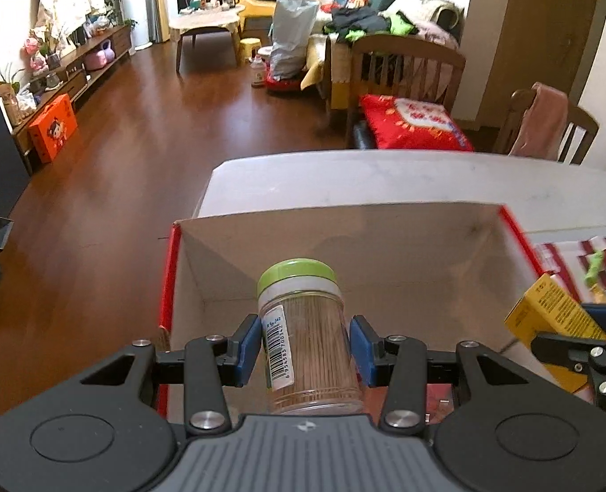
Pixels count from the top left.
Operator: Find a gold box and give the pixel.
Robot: (553, 311)
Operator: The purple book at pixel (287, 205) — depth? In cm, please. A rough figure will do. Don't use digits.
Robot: Not visible
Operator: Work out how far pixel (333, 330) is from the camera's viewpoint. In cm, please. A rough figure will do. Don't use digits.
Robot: Fourteen centimetres
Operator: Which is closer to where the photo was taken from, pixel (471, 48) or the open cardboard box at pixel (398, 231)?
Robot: The open cardboard box at pixel (398, 231)
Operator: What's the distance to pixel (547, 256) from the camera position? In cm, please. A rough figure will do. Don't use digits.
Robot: Thirty-six centimetres
